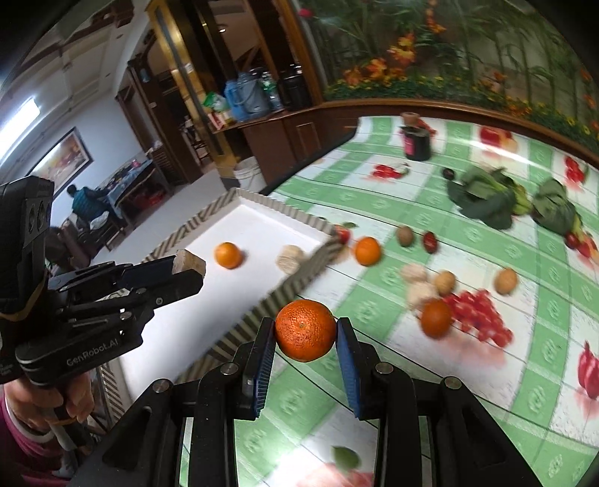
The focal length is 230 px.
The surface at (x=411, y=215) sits 27.5cm from the camera.
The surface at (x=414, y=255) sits 23.3cm from the camera.
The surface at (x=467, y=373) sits 13.7cm from the camera.
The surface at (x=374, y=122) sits 48.0cm from the camera.
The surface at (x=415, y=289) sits 18.1cm from the camera.
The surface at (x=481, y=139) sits 31.0cm from the camera.
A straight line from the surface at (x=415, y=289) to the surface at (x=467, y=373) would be 8.9cm long.
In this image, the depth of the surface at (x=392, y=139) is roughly 45.6cm.
